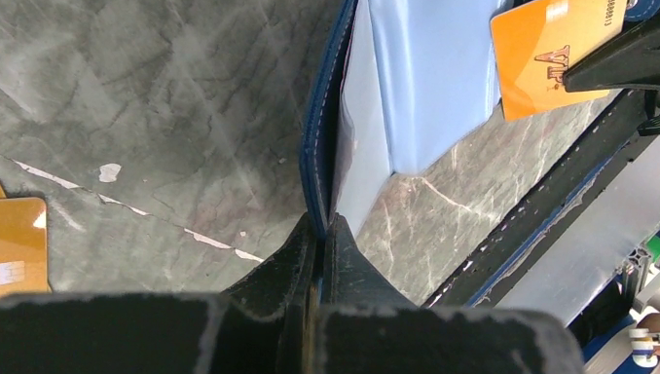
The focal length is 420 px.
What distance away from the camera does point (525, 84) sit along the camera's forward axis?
204mm

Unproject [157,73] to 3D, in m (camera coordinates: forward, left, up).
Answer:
(0.122, 0.050, 0.033)

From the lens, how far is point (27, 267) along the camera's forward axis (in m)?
0.134

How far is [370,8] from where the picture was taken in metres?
0.140

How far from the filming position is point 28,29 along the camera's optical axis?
10.1 cm

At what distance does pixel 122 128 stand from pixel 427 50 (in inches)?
4.29

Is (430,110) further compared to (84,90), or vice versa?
(430,110)

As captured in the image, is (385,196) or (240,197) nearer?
(240,197)

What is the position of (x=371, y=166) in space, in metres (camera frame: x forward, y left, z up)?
(0.177, -0.018, 0.009)

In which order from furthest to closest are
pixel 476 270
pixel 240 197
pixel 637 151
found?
pixel 637 151
pixel 476 270
pixel 240 197

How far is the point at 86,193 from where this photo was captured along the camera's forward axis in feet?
0.433

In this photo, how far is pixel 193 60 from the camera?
0.413 ft

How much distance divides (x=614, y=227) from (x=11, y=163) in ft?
1.988

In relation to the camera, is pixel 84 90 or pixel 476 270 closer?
pixel 84 90

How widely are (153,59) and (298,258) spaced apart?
71 millimetres

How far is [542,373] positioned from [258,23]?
0.407ft

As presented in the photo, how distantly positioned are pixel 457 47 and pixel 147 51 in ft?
0.375

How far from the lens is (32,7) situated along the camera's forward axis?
0.324 feet

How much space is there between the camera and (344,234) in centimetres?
11.9

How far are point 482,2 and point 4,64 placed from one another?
15.6cm

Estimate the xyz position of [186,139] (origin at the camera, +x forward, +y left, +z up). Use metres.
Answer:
(0.139, 0.047, 0.016)

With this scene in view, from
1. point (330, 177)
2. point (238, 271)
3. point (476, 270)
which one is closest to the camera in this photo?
point (330, 177)

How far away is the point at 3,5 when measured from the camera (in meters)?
0.096
